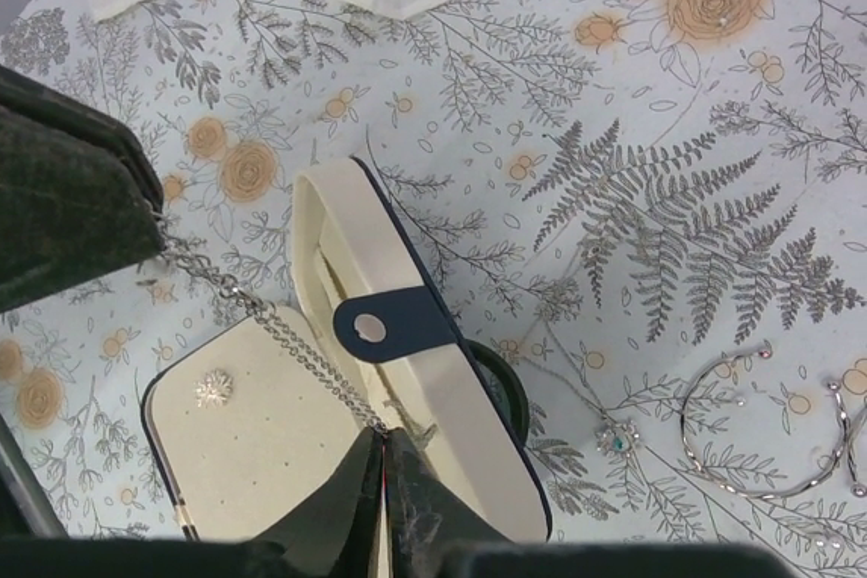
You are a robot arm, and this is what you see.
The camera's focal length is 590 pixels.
Query: Determine whether the case at (239, 459) must be displaced right or left in the image frame to align with the gripper.
Result: Right.
Query: Hey, can you tell whether the gripper is left or right of the floral cloth at (622, 179) in this picture?
Result: Left.
Query: In the picture, would the silver flower stud at (212, 391) be moved right or left to get to the floral cloth at (622, 179)?
Result: Right.
Query: To drag the case at (239, 459) across to the floral cloth at (622, 179), does it go up or down in the image?
Result: Up.
